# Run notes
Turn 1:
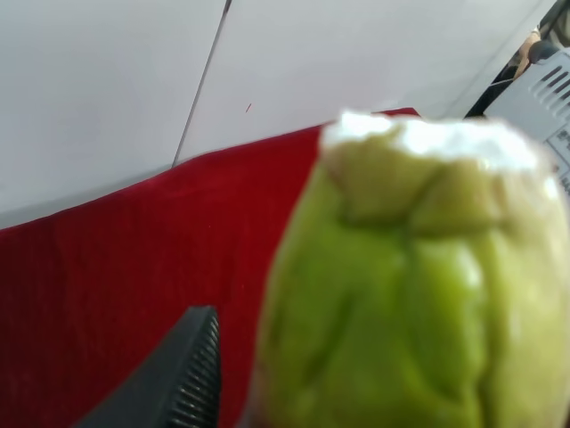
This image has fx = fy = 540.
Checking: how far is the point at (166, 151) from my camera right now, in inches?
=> about 17.5 inches
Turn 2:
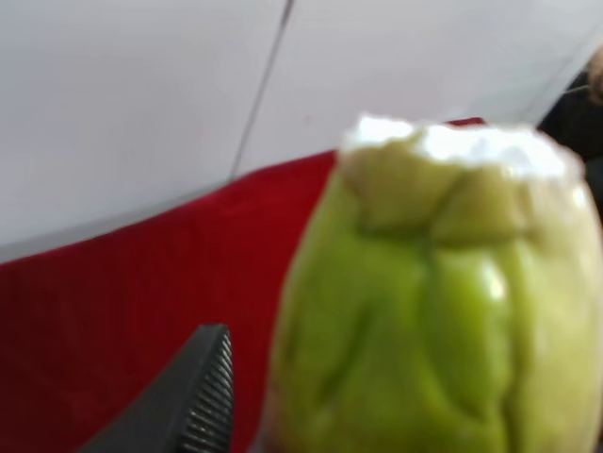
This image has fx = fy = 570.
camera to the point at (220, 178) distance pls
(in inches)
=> about 18.3 inches
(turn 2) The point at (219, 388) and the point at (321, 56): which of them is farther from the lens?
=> the point at (321, 56)
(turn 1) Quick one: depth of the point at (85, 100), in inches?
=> about 13.6 inches
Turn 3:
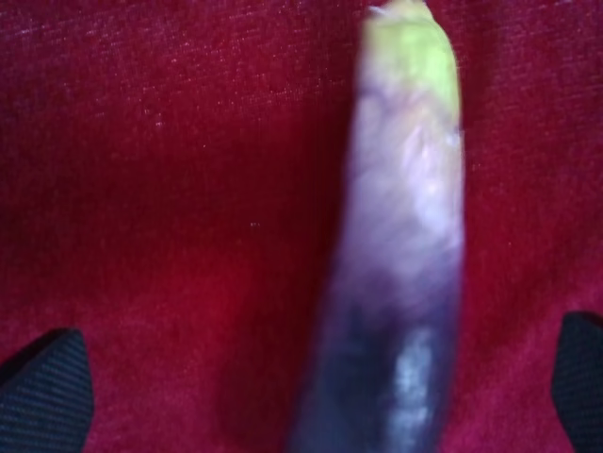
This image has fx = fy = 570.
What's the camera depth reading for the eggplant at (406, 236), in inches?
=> about 6.6 inches
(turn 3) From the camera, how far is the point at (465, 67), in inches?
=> about 6.6 inches
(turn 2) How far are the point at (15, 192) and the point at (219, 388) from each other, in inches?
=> about 12.1 inches
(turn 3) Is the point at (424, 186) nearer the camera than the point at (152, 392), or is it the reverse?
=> the point at (424, 186)
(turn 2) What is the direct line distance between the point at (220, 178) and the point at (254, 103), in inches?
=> about 3.0 inches
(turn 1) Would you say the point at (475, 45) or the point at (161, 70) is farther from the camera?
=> the point at (475, 45)
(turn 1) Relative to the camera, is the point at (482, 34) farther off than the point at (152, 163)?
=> yes
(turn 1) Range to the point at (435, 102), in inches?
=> about 27.5 inches
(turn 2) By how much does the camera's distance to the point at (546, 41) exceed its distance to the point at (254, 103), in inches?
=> about 8.0 inches
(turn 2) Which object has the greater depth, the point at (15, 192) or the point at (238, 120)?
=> the point at (238, 120)
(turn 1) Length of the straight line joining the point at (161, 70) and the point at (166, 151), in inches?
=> about 3.6 inches
